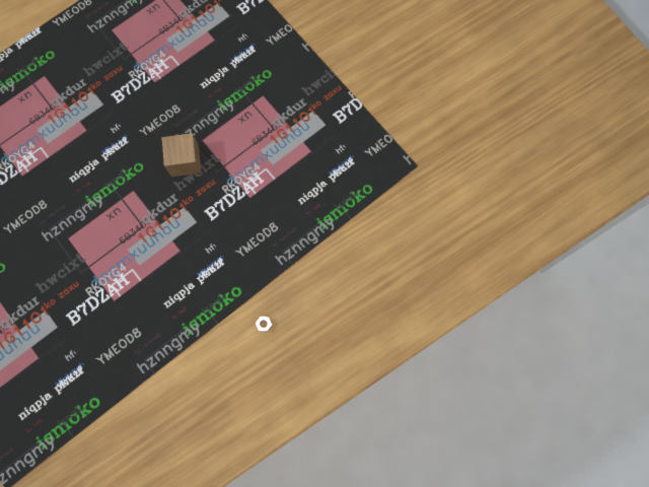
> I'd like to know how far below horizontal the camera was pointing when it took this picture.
76 deg
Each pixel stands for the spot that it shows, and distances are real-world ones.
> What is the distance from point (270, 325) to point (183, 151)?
188 millimetres
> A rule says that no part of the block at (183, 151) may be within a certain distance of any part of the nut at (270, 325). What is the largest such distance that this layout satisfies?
160 millimetres
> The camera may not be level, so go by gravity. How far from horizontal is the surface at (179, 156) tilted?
0 deg
